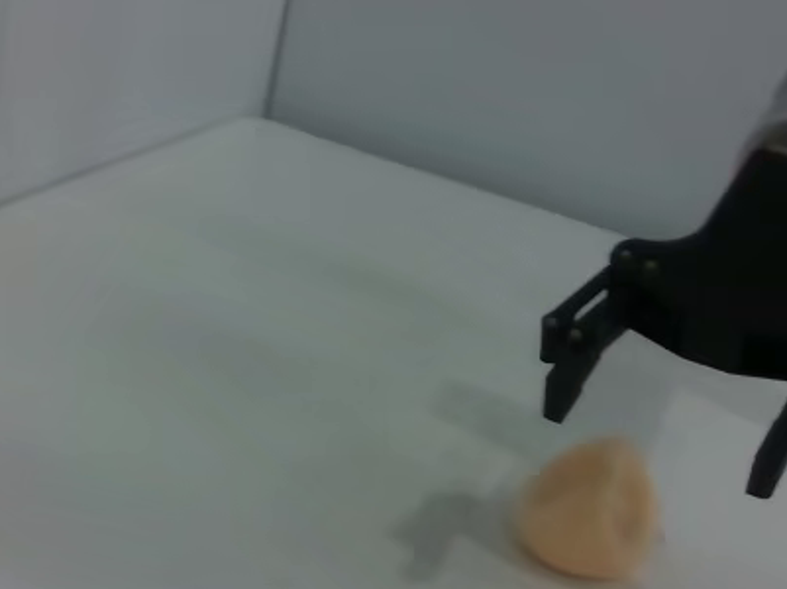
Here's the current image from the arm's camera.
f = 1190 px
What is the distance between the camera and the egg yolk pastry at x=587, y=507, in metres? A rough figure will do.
0.44
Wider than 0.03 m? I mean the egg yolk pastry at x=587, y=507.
Yes
